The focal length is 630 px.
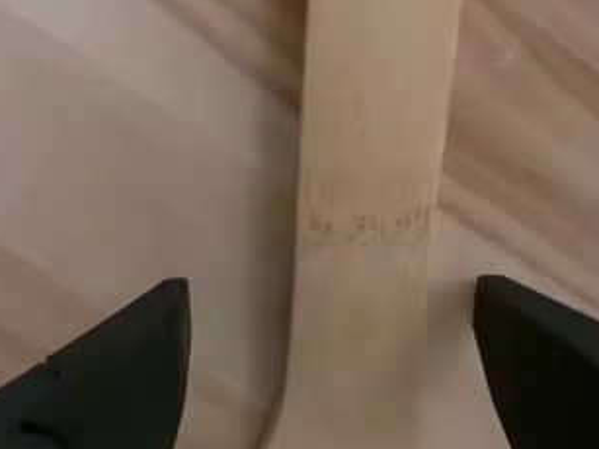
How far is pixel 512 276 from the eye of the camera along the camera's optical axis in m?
0.110

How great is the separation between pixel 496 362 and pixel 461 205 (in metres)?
0.025

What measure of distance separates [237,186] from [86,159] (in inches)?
1.00

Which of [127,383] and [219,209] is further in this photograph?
[219,209]

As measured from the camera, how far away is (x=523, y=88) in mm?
99

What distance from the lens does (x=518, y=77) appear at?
9.8 centimetres

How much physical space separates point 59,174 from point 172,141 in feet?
0.067

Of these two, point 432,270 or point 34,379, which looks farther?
point 432,270

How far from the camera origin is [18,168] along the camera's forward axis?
4.10 inches

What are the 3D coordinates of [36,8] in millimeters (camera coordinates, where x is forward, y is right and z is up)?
(95, -41, 34)

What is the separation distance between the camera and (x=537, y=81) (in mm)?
98

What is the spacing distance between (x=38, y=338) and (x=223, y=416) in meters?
0.037

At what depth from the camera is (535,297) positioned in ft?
0.317

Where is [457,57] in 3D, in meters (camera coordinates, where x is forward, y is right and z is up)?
(0.097, 0.024, 0.026)

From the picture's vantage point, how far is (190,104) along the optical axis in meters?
0.100

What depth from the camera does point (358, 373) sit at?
0.112m

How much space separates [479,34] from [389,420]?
0.068 metres

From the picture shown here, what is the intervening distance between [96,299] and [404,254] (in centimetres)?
5.5

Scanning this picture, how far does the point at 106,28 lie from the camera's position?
3.78 inches

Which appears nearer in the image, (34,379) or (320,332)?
(34,379)

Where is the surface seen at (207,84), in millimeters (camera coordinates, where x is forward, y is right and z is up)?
(99, -15, 22)
